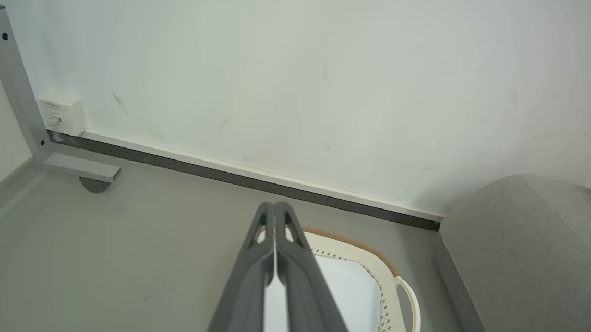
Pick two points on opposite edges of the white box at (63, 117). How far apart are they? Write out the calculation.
Real span ≈ 10.3 cm
Endpoints: (57, 92), (68, 134)
Apparent span = √((68 - 57)² + (134 - 92)²) = 43 px
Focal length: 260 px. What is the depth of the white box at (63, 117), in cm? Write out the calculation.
Depth = focal length · real span / apparent span = 260 · 10.3 / 43 = 62.3 cm
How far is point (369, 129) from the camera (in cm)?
63.4
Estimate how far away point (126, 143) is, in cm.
70.9
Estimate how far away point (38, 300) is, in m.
0.440
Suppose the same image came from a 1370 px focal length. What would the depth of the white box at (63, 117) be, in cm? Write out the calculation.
Depth = focal length · real span / apparent span = 1370 · 10.3 / 43 = 328.2 cm
